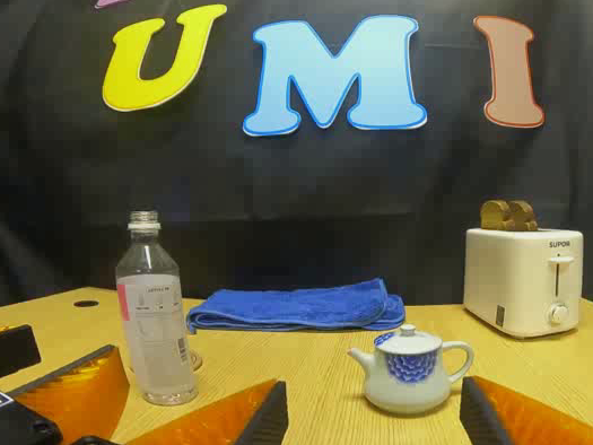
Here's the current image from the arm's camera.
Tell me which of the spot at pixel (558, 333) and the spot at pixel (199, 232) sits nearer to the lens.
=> spot at pixel (558, 333)
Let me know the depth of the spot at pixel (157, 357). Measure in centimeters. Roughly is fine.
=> 29
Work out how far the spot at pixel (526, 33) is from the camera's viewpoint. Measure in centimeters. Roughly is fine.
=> 60
